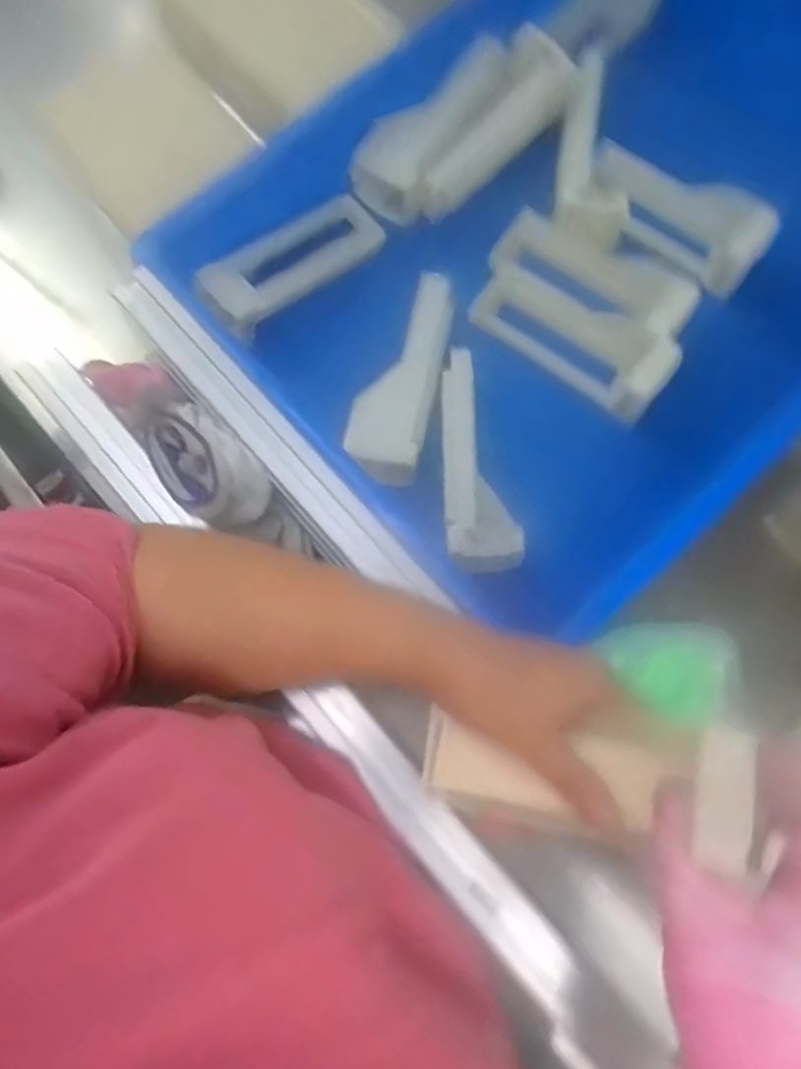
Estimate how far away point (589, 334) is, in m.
0.548
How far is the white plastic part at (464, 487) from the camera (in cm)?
53.6
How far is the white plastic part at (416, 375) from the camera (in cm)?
54.1
